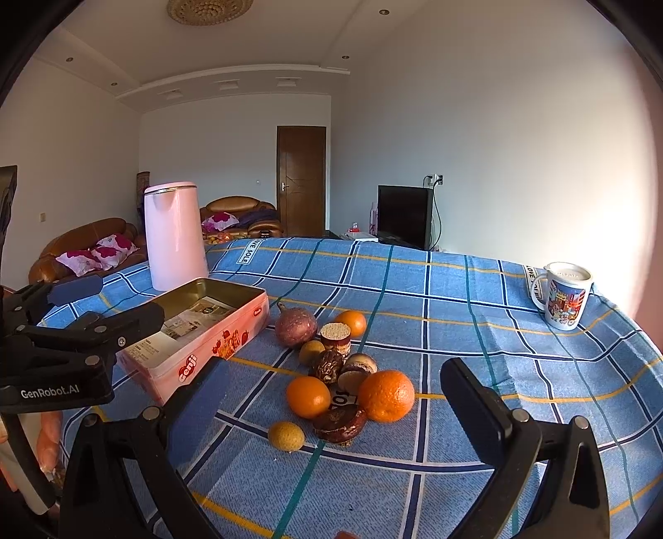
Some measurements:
Locate the pink kettle in 3D relative to the camera. Output x, y, z in mm, where the axes are x right, y down, z forward. Answer: -308, -96, 423
